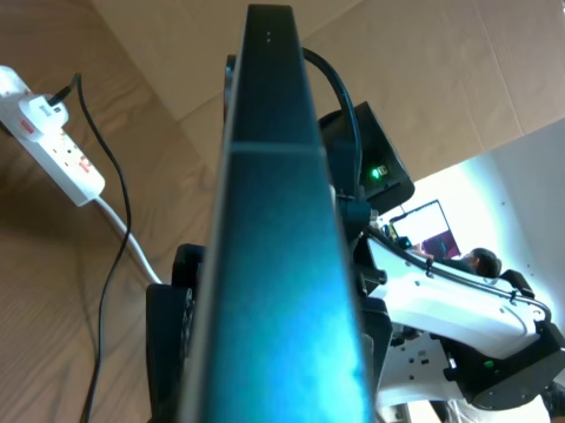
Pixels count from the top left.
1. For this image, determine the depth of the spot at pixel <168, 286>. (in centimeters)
Roughly 16.9 cm.
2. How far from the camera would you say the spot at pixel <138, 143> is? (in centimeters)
Roughly 72.1 cm.
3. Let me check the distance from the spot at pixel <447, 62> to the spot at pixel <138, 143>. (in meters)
Roughly 0.634 m.
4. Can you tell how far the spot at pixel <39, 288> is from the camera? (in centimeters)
Roughly 41.5 cm.
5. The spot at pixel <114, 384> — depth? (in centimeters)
Roughly 44.9 cm.
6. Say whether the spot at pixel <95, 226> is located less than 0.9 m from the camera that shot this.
Yes.
